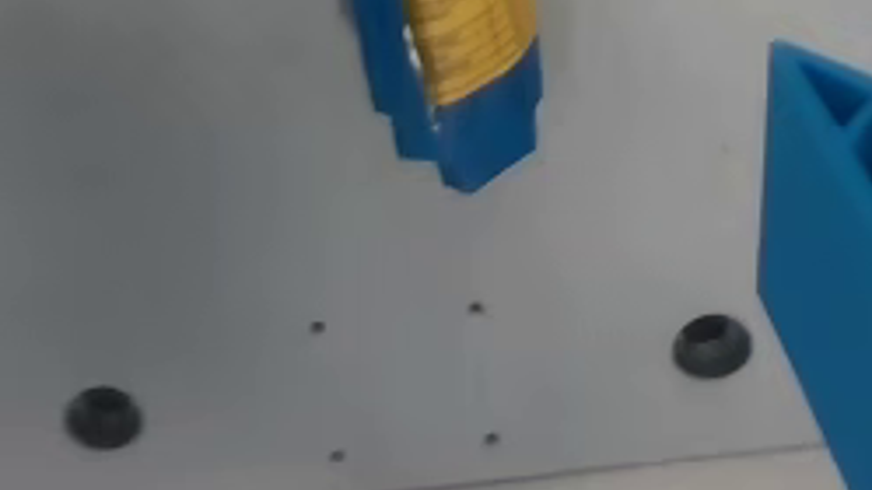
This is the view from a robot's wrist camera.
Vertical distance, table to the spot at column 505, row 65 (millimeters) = 25
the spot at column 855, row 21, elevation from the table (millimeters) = 0
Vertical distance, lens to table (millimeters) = 405
